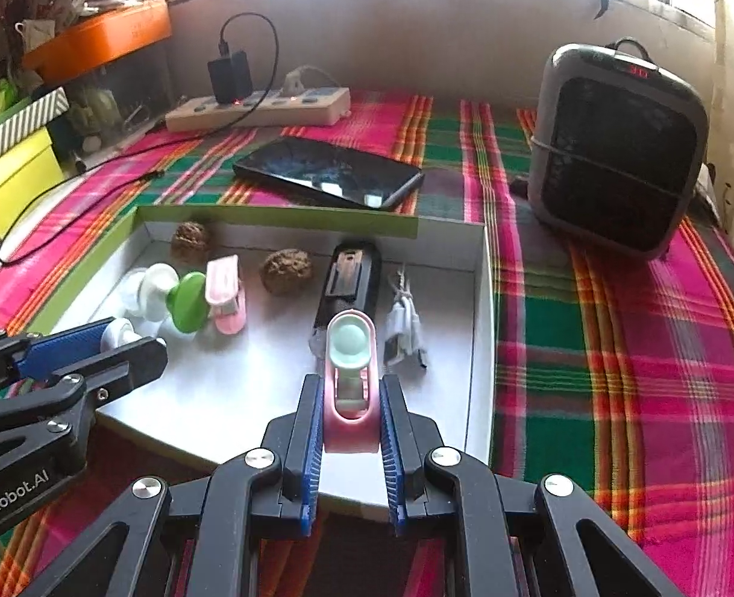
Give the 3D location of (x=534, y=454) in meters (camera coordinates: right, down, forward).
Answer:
(0.074, 0.068, 0.140)

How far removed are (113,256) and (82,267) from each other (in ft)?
0.094

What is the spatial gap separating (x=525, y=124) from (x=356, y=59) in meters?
0.255

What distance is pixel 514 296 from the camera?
0.663ft

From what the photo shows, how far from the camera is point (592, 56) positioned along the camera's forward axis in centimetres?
15.3

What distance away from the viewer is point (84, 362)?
0.347 ft

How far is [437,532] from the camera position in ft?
0.218

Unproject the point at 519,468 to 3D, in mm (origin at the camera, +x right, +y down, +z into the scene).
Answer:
(65, 72, 137)

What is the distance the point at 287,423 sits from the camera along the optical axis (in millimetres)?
94

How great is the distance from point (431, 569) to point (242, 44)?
655 mm

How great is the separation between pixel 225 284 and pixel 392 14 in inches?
17.83

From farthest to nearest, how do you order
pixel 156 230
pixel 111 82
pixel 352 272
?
pixel 111 82, pixel 156 230, pixel 352 272

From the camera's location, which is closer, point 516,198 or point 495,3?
point 516,198

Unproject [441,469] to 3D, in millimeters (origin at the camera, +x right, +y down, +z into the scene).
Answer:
(17, 38, 75)

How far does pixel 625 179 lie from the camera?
0.587 ft

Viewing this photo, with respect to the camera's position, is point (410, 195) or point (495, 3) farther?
point (495, 3)

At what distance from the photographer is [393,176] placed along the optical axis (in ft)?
0.905

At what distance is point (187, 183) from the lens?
31.4 centimetres

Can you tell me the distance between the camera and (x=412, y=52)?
0.430 meters

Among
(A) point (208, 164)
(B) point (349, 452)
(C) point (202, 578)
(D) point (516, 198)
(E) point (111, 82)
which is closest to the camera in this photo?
(C) point (202, 578)

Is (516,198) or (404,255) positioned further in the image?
(516,198)

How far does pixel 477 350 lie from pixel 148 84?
646mm
